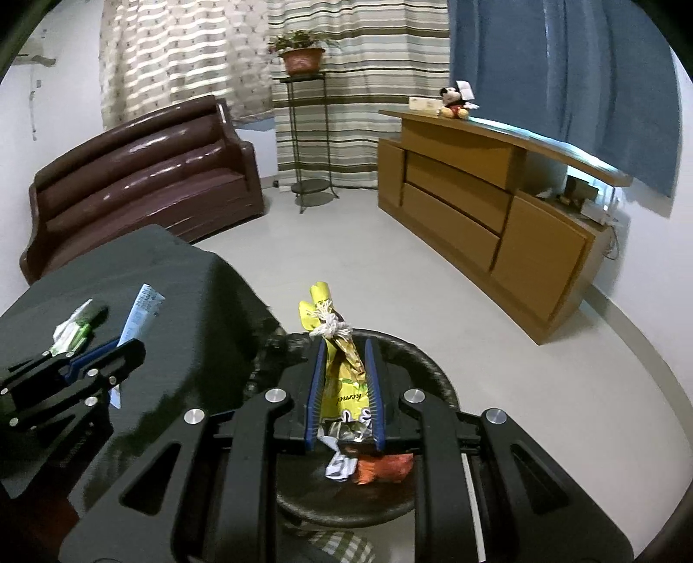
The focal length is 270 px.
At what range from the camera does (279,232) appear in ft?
5.203

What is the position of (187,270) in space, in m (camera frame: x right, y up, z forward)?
(-0.199, 0.014, 0.289)

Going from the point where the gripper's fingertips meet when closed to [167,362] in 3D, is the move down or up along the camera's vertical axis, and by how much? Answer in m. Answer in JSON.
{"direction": "down", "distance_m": 0.033}

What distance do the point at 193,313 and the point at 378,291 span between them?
0.942m

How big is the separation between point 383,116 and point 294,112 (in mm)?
631

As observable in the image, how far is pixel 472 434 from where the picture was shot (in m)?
0.062

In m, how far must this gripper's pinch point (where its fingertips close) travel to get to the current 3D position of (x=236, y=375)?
0.193

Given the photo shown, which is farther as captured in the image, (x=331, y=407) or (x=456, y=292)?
(x=456, y=292)

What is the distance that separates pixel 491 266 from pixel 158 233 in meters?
1.101

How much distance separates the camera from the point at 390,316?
101.5 centimetres

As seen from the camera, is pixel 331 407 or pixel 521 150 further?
pixel 521 150

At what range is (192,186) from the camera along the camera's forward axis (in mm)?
1497

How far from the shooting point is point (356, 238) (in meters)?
1.471

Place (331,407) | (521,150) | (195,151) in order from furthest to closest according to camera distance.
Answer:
(195,151), (521,150), (331,407)

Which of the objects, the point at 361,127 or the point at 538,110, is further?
the point at 361,127

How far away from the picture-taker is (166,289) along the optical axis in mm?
262

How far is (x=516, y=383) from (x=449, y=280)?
0.563m

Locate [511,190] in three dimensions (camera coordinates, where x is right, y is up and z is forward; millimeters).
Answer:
(556, 307, 754)

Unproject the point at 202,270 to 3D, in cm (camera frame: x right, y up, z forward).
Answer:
(-17.4, 1.3, 28.8)

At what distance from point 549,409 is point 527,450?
0.912m

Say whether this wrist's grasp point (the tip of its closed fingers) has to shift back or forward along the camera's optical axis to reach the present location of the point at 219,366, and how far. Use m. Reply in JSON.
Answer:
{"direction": "forward", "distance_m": 0.098}

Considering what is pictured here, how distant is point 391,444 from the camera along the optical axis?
61 millimetres

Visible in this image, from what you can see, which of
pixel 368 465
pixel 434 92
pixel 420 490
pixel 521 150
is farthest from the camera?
pixel 434 92

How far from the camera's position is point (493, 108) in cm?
107.7

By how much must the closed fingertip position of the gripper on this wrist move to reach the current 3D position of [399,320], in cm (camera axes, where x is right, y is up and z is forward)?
(19.2, -11.2, 86.5)

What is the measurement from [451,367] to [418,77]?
5.706ft

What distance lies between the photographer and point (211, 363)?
0.212 metres
